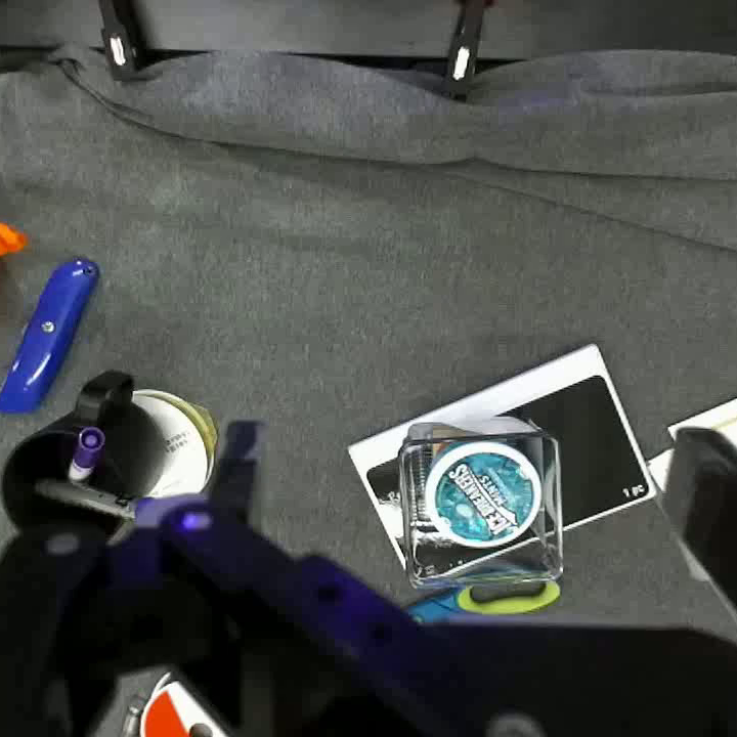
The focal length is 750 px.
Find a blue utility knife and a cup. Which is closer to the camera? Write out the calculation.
Blue utility knife: at (48, 335), depth ≈ 56.6 cm
Cup: at (28, 462), depth ≈ 48.2 cm
Compare the depths: 48.2 < 56.6
Closer: cup
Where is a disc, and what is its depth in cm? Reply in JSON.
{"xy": [180, 445], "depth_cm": 56.1}
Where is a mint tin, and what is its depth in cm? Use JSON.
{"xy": [483, 495], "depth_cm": 50.1}
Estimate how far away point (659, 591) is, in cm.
59.2
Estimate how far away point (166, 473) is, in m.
0.56
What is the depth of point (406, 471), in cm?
51.4
